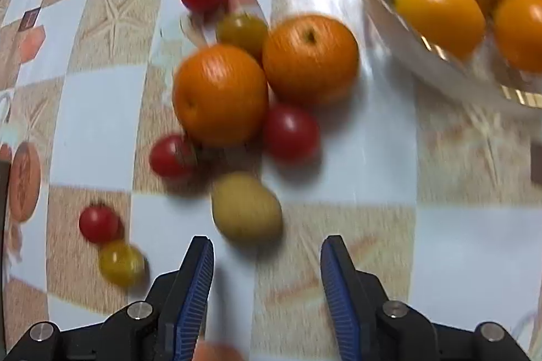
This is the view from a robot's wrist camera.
width of the brown-green longan at 247,206 in scene ... 24 mm
